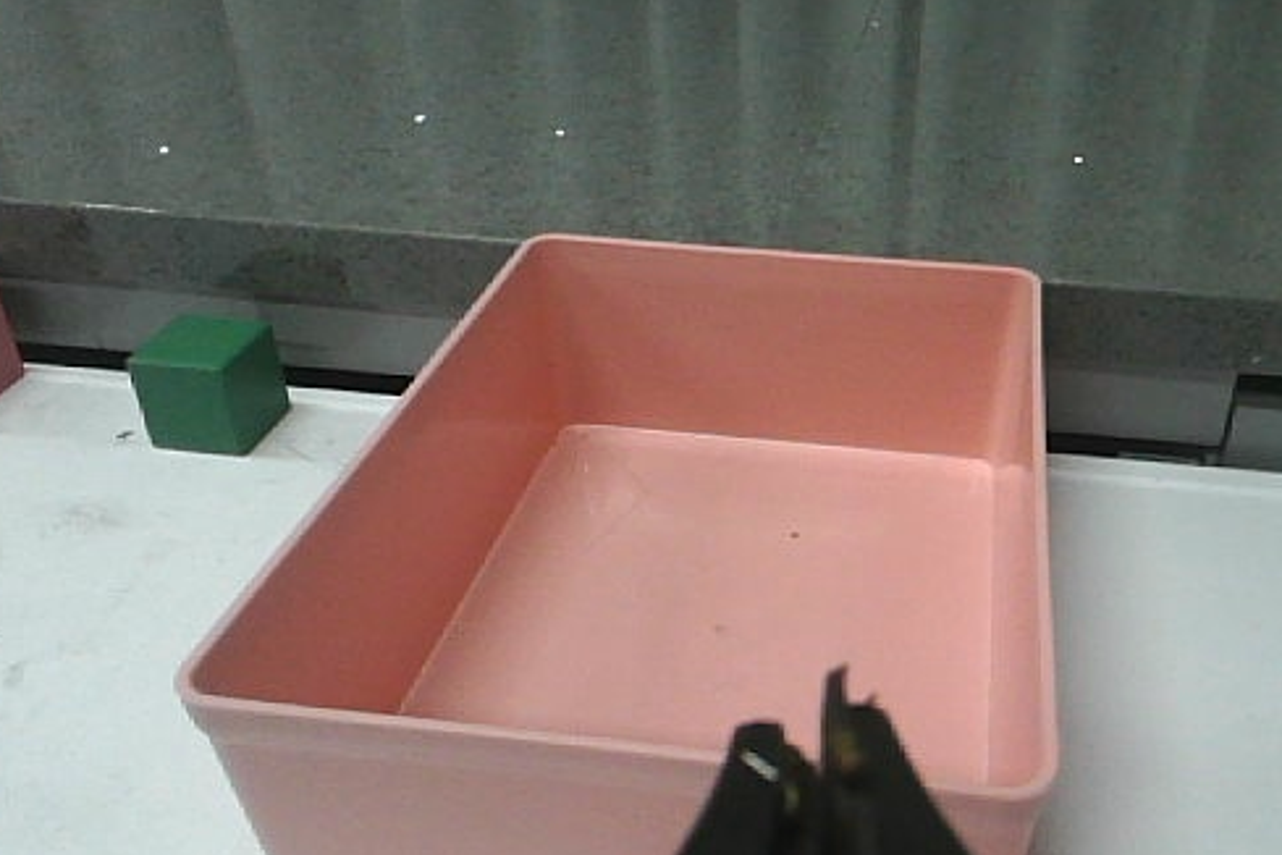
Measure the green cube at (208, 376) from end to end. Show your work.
True span ≈ 6.6 cm
Edges: (208, 318), (208, 452)
Span in pixels = 452 - 318 = 134 px
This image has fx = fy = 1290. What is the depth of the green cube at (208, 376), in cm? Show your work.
Depth = focal length × true span / span in pixels = 1290 × 6.6 / 134 = 63.5 cm
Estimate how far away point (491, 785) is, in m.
0.35
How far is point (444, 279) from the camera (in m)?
0.63
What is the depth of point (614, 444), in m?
0.63
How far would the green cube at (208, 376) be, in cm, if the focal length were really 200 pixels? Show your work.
Depth = focal length × true span / span in pixels = 200 × 6.6 / 134 = 9.9 cm
